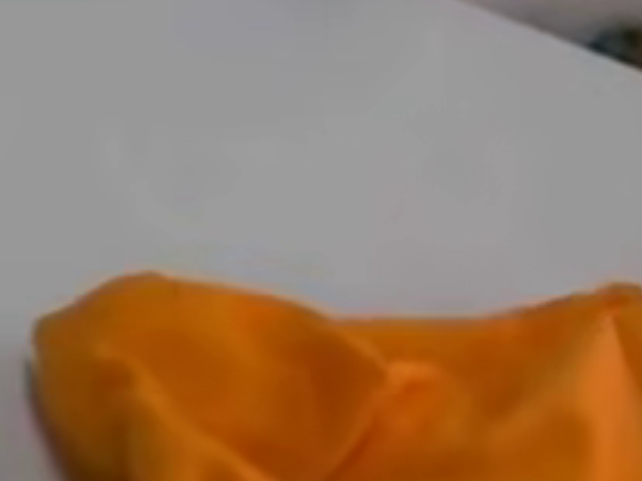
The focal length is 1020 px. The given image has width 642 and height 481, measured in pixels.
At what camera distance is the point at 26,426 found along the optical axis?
242 millimetres

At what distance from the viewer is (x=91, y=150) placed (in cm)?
34.5

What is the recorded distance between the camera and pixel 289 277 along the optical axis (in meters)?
0.349

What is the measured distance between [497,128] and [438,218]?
0.443 feet

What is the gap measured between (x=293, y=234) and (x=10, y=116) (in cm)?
10.8

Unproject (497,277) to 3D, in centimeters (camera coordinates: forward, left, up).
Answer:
(43.0, -7.0, -1.6)

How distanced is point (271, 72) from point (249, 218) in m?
0.125

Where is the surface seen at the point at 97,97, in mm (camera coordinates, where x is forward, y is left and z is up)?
(374, 84, 53)

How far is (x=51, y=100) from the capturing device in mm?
356

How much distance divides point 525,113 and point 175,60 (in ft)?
0.818

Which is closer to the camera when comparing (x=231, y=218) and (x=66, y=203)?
(x=66, y=203)

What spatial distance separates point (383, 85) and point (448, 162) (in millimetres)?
59

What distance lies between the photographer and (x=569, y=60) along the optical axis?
728mm

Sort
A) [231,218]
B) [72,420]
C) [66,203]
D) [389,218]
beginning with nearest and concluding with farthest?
[72,420] → [66,203] → [231,218] → [389,218]

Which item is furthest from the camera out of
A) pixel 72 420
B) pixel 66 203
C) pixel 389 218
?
pixel 389 218

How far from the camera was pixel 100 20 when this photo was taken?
0.421m

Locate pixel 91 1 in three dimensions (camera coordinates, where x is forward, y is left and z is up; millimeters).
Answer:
(429, 98, 101)

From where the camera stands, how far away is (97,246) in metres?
0.308

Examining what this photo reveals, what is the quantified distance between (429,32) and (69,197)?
0.355 m

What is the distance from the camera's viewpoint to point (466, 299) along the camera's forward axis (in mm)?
401

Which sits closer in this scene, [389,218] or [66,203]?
[66,203]

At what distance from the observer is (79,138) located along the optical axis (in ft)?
1.141
